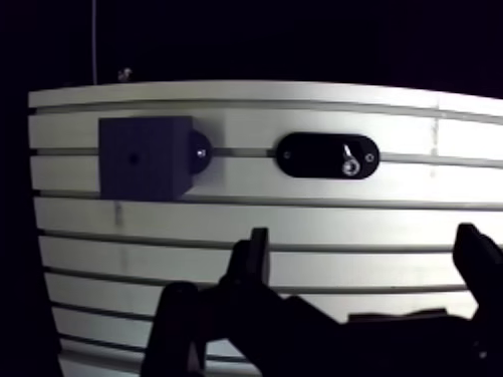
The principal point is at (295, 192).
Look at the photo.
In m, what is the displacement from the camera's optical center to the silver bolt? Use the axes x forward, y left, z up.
(0.378, -0.053, 0.030)
